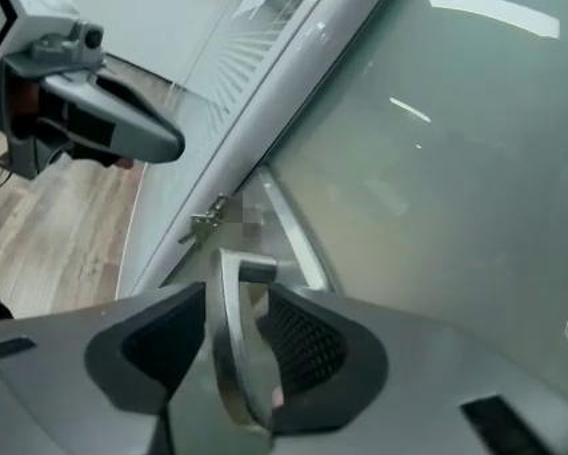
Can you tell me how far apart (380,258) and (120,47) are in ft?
13.234

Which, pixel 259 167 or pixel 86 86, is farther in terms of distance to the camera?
pixel 259 167

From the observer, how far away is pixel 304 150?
20.2 centimetres

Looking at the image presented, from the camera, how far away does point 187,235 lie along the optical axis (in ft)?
0.958

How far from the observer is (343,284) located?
0.510 ft

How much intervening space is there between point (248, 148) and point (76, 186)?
166.7cm

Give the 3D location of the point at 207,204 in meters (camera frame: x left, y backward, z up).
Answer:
(0.104, -0.260, 0.029)

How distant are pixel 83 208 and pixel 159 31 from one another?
2982 mm

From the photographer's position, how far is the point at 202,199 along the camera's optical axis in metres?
0.254

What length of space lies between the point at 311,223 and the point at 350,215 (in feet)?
0.119

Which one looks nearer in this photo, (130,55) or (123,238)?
(123,238)

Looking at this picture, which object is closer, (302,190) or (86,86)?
(86,86)

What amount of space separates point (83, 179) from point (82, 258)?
0.698 meters

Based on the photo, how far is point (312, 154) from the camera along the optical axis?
0.194 metres

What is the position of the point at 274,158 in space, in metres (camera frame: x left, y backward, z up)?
(0.010, -0.232, 0.082)

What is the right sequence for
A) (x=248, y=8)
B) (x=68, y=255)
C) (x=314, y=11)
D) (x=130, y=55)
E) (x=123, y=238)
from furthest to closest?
(x=130, y=55) → (x=123, y=238) → (x=68, y=255) → (x=248, y=8) → (x=314, y=11)

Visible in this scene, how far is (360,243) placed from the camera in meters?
0.152

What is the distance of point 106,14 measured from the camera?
114.1 cm

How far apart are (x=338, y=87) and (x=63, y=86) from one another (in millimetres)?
238

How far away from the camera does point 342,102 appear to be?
174mm

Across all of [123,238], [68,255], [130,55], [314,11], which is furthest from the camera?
[130,55]

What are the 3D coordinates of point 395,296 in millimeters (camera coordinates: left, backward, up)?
(-72, -129, -45)

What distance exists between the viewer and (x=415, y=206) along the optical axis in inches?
5.04
